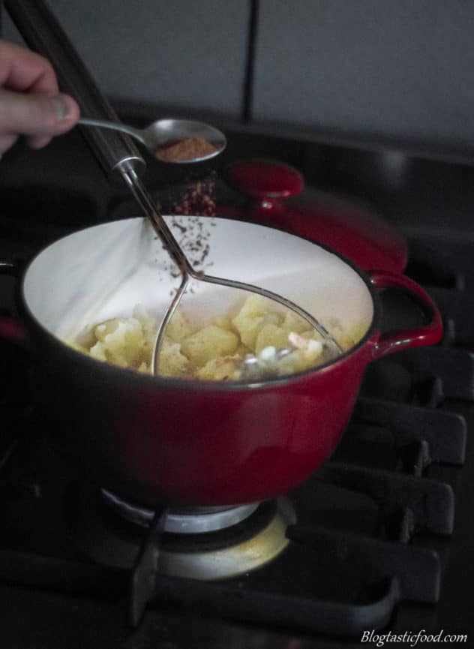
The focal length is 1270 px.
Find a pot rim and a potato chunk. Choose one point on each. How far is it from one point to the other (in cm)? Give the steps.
Pot rim: at (203, 383), depth ≈ 69.2 cm
Potato chunk: at (209, 344), depth ≈ 87.6 cm
Gap across the image ≈ 1.8 cm
Depth gap = 87.6 - 69.2 = 18.4 cm
Total distance = √(gap across the image² + depth gap²) = √(1.8² + 18.4²) = 18.5 cm
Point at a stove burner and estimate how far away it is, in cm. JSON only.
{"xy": [183, 544], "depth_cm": 77.6}
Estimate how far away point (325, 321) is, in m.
0.870
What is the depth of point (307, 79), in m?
1.078
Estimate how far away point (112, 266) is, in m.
0.882
